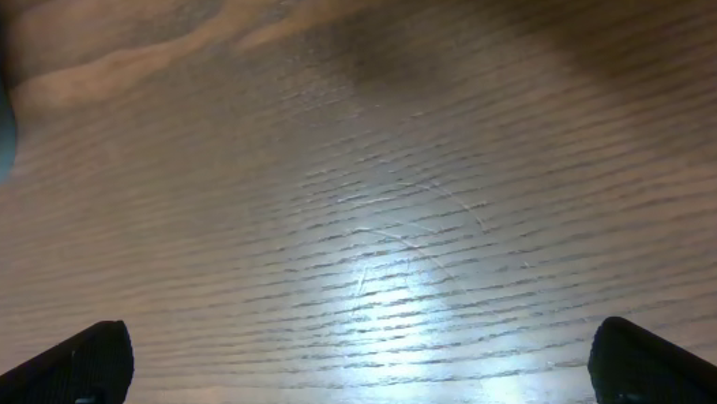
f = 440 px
Is the spot at pixel (342, 228) more distant from the camera than 400 millimetres? Write 1 for yes and 0 for no. Answer: 0
the depth at the spot at pixel (699, 396) (mm)? Answer: 60 millimetres.
For the log: distance between the spot at pixel (390, 70) and the spot at pixel (60, 159) (mm)? Answer: 169 millimetres.
How far is the spot at pixel (668, 307) from where the picture was taken (mm)? Answer: 151 millimetres.
Distance of the spot at pixel (60, 159) from the lens (mm)? Answer: 215 millimetres.
Not the pixel distance, the real one: how far is the spot at pixel (664, 244) from the spot at pixel (668, 307) (mm)? Answer: 23 millimetres.
Tell me: the spot at pixel (390, 70) or the spot at pixel (603, 25), which is nearer the camera? Answer: The spot at pixel (603, 25).
